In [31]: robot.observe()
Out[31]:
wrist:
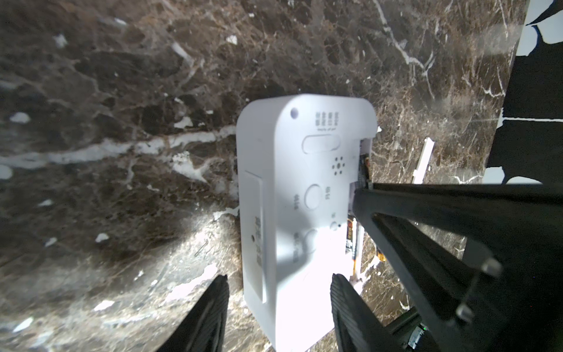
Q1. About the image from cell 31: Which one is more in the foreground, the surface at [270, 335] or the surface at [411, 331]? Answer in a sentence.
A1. Between the surface at [411, 331] and the surface at [270, 335], the nearer to the camera turns out to be the surface at [270, 335].

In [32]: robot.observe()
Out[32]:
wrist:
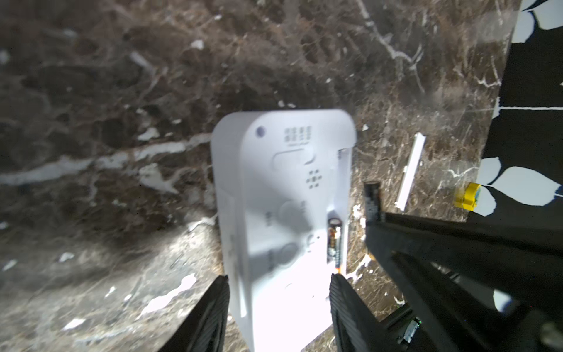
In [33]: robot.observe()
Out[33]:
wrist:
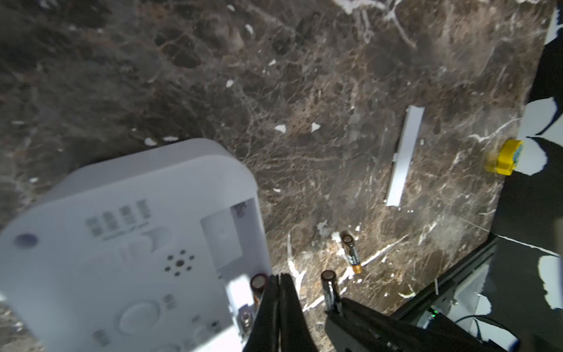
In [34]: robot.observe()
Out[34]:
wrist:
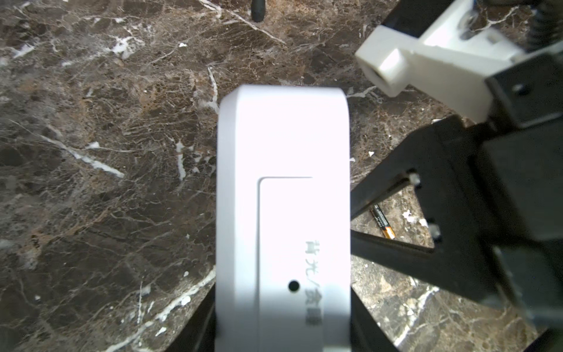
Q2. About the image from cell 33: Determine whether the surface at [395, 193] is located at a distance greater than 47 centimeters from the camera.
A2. Nope.

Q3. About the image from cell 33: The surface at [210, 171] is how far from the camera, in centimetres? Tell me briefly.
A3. The surface at [210, 171] is at a depth of 7.0 centimeters.

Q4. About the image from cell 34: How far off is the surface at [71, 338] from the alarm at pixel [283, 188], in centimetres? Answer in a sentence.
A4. From the alarm at pixel [283, 188] to the surface at [71, 338] it is 22.8 centimeters.

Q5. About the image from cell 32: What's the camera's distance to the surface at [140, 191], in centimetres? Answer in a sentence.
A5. In camera coordinates, the surface at [140, 191] has a depth of 10.2 centimeters.

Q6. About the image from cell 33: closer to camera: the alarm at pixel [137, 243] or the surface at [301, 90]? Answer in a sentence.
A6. Between the alarm at pixel [137, 243] and the surface at [301, 90], the one that comes first in depth is the alarm at pixel [137, 243].

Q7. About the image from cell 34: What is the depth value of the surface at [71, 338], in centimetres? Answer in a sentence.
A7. In camera coordinates, the surface at [71, 338] has a depth of 15.9 centimeters.

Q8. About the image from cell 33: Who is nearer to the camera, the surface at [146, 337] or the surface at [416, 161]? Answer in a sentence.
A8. Of the surface at [146, 337] and the surface at [416, 161], the shallower in depth is the surface at [146, 337].

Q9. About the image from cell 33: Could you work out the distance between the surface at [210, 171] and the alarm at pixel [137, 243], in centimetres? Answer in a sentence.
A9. The segment joining the surface at [210, 171] and the alarm at pixel [137, 243] has a length of 3.1 centimeters.

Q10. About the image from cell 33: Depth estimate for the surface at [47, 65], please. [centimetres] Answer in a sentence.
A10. From where the picture was taken, the surface at [47, 65] is about 7.6 centimeters away.

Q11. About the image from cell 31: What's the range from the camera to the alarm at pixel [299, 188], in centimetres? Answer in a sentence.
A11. The alarm at pixel [299, 188] lies at roughly 9.2 centimeters from the camera.

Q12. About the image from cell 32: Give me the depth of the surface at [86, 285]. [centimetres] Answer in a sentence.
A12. The image puts the surface at [86, 285] at a depth of 9.7 centimeters.

